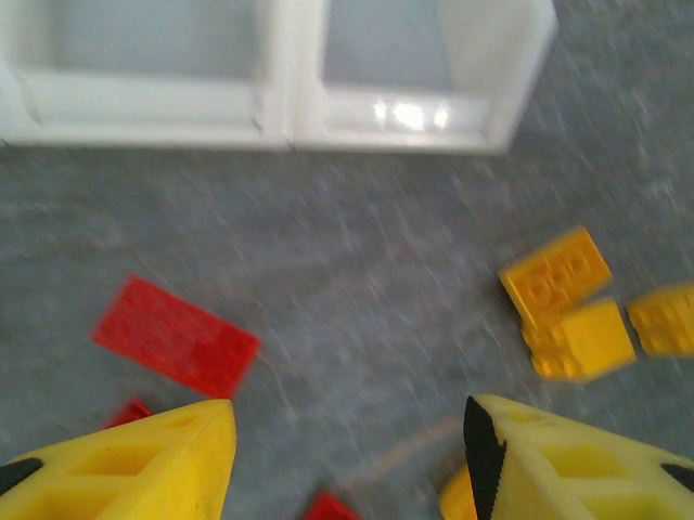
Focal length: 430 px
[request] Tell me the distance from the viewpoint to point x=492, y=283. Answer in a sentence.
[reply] Along the camera's viewing axis, point x=492, y=283 is 25.0 centimeters out.
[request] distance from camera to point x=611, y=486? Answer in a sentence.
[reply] In this image, the depth of point x=611, y=486 is roughly 5.7 centimeters.
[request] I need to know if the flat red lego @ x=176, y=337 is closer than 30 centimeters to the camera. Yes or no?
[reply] yes
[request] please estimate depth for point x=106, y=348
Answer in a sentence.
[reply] The camera is separated from point x=106, y=348 by 17.7 centimeters.
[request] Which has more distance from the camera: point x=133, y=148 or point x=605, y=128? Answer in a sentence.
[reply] Between point x=605, y=128 and point x=133, y=148, the more distant from the lens is point x=605, y=128.
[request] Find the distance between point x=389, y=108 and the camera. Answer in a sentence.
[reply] Along the camera's viewing axis, point x=389, y=108 is 20.8 centimeters out.
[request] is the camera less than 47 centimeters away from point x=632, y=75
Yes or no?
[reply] yes
